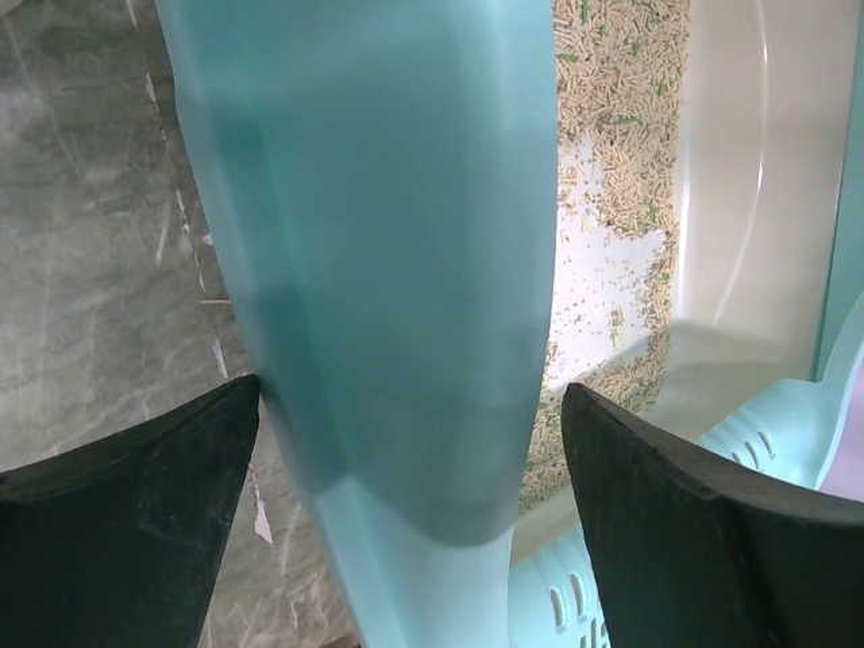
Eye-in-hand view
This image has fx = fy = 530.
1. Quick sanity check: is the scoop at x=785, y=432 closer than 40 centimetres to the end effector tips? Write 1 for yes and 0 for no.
1
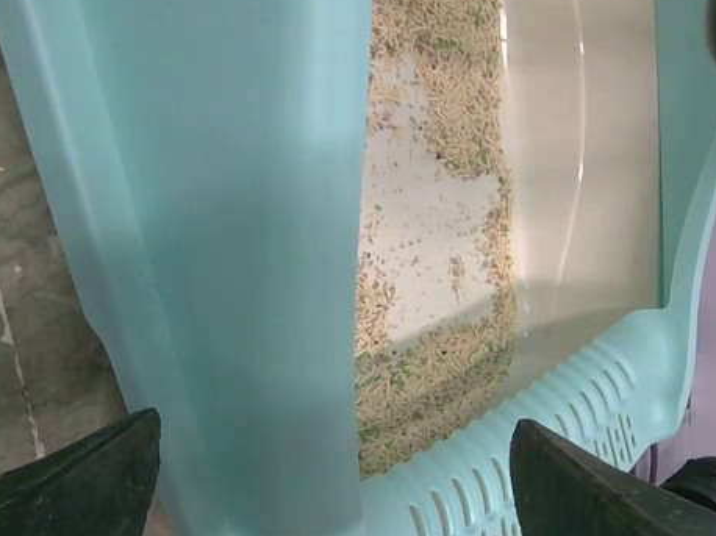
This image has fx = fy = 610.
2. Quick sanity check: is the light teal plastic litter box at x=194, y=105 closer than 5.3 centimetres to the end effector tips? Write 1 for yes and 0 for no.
0
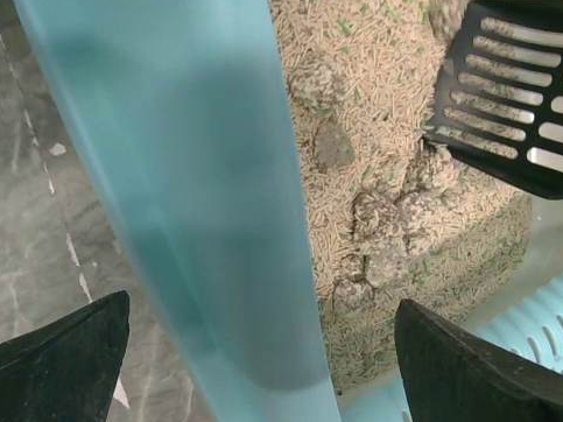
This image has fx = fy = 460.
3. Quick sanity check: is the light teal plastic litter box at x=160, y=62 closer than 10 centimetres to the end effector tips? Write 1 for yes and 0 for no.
1
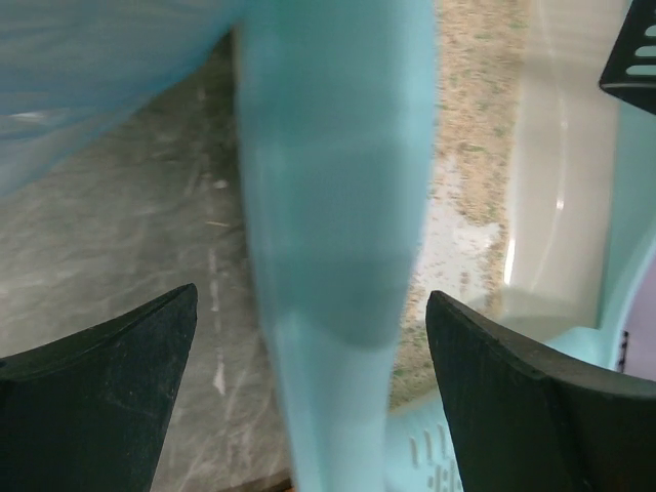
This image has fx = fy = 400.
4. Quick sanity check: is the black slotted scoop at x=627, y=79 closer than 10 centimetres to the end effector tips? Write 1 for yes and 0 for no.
0
